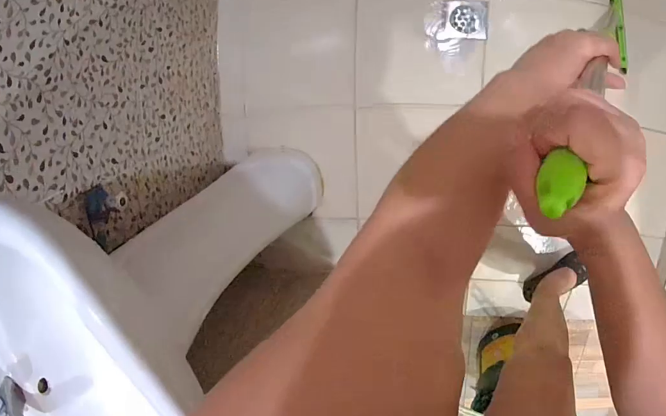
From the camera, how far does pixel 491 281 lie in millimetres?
996

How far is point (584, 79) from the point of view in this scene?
0.926 ft

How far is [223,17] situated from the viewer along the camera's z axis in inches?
38.26

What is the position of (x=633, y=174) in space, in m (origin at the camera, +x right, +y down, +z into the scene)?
(0.149, -0.024, 0.157)

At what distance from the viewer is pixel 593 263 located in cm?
21.3

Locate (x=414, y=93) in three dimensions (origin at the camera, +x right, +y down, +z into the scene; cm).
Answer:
(18.3, -28.2, 91.5)

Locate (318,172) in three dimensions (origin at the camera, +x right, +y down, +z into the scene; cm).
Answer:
(-4.0, -9.1, 101.8)

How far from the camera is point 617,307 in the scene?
209 millimetres

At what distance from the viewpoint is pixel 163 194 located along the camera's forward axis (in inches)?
33.93

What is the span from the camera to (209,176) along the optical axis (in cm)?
103.8

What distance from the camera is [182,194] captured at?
942 millimetres

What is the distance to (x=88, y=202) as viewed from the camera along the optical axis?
642 millimetres
